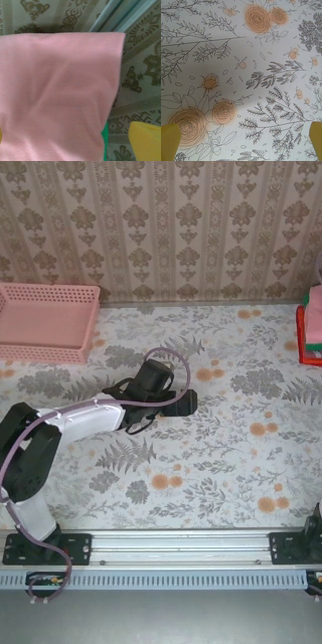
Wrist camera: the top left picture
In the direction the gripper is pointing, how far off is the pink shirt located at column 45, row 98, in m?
0.07 meters
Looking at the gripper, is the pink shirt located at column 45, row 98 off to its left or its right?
Left
